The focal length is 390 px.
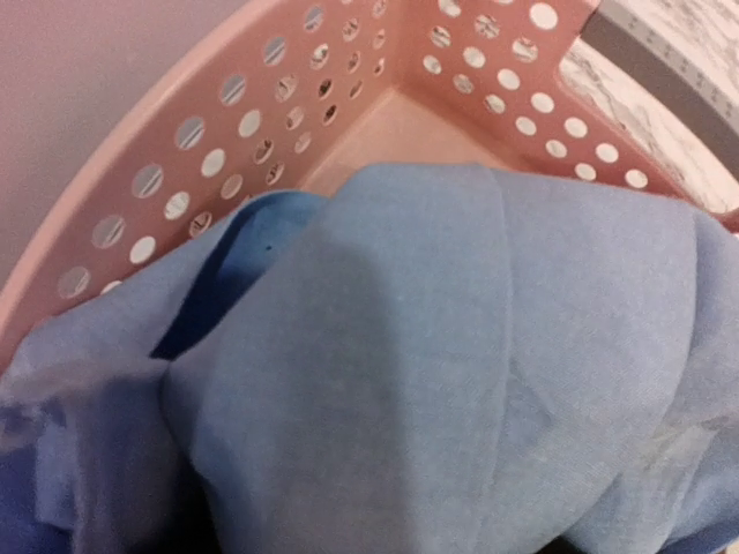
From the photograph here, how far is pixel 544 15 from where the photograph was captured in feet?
0.31

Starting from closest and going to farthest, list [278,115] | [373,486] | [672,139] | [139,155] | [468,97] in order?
[373,486] < [139,155] < [278,115] < [468,97] < [672,139]

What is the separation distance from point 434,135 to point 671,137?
0.14m

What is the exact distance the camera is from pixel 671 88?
0.275ft

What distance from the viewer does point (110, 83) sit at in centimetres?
14.5

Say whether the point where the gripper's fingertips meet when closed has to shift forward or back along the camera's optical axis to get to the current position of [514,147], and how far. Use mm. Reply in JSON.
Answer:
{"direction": "forward", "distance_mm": 58}

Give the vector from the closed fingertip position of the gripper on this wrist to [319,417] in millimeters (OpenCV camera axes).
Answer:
(-7, -32, -38)

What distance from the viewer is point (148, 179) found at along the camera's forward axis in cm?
7.8

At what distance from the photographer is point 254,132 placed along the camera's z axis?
103 mm

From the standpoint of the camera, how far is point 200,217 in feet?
0.35

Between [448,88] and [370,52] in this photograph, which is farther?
[448,88]

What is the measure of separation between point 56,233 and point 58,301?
0.02 m

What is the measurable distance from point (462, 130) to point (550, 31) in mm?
63

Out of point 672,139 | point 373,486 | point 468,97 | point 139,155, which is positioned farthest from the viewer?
point 672,139

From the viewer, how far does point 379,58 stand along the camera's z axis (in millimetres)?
132

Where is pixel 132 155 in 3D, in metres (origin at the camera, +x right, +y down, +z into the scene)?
(-0.049, -0.024, 0.070)

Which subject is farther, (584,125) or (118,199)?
(584,125)

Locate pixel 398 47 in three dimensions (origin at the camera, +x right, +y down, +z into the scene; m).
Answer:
(0.013, -0.088, 0.138)

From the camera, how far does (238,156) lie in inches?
4.09

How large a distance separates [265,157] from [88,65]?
0.353 ft

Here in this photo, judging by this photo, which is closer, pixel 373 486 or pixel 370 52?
pixel 373 486

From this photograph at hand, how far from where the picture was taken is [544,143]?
13.8 cm

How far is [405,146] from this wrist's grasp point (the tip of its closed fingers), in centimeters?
12.1

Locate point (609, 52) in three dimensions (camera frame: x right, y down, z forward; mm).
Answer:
(73, -66, 90)

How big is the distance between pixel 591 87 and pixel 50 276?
0.23 m

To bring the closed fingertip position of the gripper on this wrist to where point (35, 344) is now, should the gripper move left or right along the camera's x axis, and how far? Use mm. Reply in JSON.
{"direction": "left", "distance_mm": 71}

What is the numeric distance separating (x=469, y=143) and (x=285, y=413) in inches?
5.39
